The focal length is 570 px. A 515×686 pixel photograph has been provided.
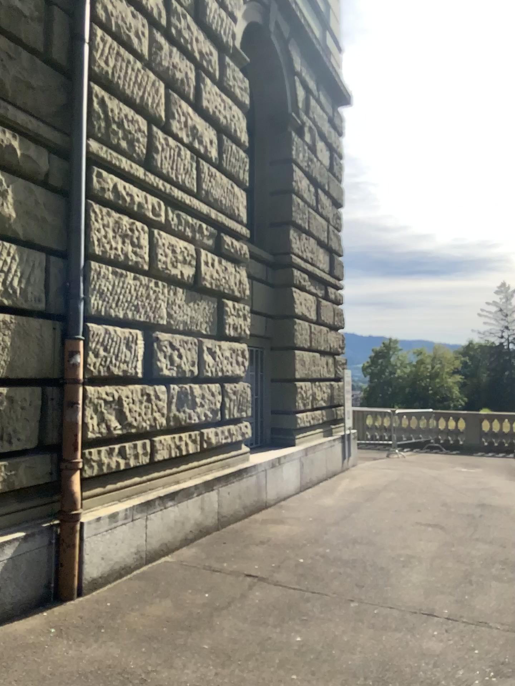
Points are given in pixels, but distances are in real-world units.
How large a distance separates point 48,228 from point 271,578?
3288 mm

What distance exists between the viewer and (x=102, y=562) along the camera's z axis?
4.39m

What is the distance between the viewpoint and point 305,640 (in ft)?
11.8

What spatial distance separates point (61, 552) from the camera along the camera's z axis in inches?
163

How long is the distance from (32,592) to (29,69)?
3.82 meters

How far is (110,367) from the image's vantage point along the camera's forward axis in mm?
4824

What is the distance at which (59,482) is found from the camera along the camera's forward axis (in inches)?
166

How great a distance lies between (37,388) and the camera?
4.18 meters

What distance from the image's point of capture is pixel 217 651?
11.3ft

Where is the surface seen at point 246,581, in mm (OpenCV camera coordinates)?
(-77, 1959, 4508)

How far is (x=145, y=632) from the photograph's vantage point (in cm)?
363

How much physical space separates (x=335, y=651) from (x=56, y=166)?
159 inches

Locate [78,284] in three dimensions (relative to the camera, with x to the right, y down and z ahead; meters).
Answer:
(-1.42, -0.41, 4.52)

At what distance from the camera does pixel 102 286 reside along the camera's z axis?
4.82 meters

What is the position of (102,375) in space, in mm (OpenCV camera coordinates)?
(-1288, 331, 4723)
